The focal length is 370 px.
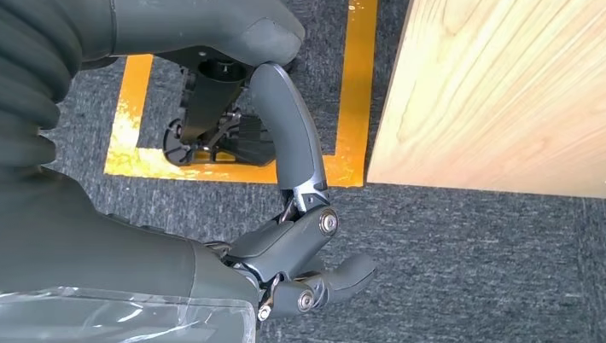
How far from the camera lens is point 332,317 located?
68.7cm

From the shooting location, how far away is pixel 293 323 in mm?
693

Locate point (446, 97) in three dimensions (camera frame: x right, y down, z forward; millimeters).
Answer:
(139, -72, 352)

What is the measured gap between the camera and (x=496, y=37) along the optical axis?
0.257 m

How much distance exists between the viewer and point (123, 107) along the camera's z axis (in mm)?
839

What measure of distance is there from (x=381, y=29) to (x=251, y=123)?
14.23 inches

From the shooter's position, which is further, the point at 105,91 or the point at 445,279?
the point at 105,91

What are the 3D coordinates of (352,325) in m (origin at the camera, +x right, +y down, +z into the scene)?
(0.091, 0.284, 0.680)

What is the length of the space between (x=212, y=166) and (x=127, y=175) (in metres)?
0.191

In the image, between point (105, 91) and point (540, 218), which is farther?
point (105, 91)

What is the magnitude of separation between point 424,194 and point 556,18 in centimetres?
51.2

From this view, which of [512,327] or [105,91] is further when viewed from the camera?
[105,91]

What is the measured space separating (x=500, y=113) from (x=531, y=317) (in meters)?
0.468

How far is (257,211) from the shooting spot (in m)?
0.753

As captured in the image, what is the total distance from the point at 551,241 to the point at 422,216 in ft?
0.775

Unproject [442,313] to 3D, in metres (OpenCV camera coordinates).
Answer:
(0.253, 0.258, 0.666)

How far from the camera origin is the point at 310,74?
805mm

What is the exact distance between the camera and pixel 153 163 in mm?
800

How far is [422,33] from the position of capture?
0.259m

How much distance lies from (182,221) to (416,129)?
529 millimetres

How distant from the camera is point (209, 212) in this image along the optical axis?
0.763m
